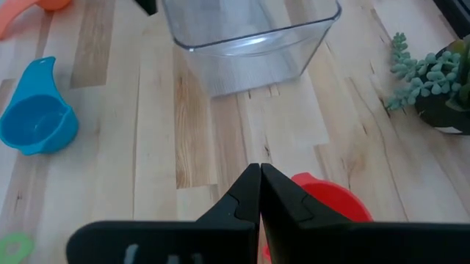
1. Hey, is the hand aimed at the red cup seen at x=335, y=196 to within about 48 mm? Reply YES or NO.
NO
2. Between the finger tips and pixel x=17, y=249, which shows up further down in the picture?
Pixel x=17, y=249 is further down in the picture.
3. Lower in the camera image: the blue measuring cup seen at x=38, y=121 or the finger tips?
In the camera image, the finger tips appear lower than the blue measuring cup seen at x=38, y=121.
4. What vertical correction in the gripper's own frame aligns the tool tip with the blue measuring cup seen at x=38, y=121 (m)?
Move the gripper 0.024 m down.
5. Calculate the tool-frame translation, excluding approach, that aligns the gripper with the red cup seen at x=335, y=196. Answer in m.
Move the gripper 0.071 m to the right and 0.065 m down.
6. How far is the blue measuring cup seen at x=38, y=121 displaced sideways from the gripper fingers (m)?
It's 0.239 m to the left.
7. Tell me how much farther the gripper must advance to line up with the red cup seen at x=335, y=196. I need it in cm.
7.5 cm from the fingertips.
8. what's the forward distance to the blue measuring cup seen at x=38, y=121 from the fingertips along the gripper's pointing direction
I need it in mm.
Approximately 161 mm.
